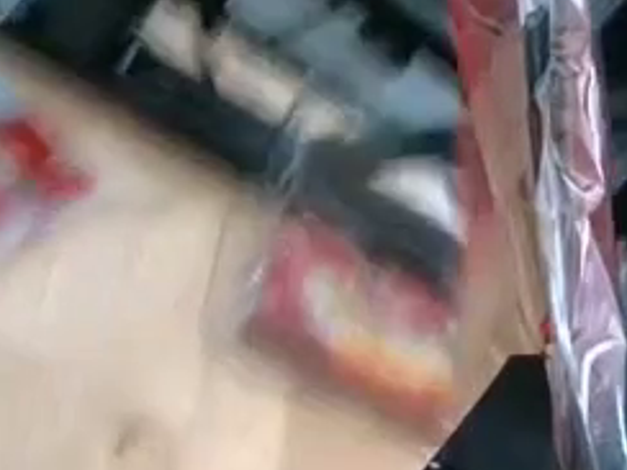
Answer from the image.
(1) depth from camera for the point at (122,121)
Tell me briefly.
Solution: Around 521 millimeters.
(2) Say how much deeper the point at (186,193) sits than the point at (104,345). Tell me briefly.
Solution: by 116 millimeters
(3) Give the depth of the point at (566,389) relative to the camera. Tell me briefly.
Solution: Approximately 82 millimeters.
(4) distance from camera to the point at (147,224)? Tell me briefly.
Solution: The depth is 467 millimeters.
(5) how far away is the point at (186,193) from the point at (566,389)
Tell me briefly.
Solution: Somewhere around 437 millimeters.
